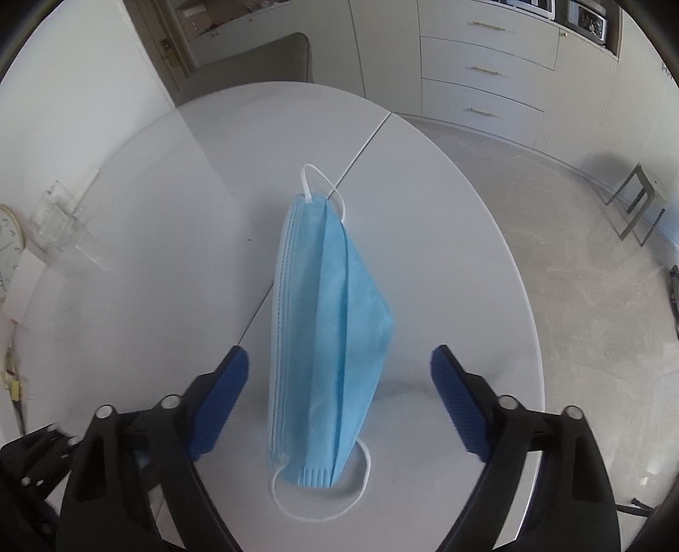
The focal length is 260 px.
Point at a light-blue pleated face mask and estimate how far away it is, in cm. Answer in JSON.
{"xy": [331, 325], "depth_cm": 11.8}
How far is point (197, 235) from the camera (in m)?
0.218
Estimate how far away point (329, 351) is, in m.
0.113
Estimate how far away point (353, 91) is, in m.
1.495
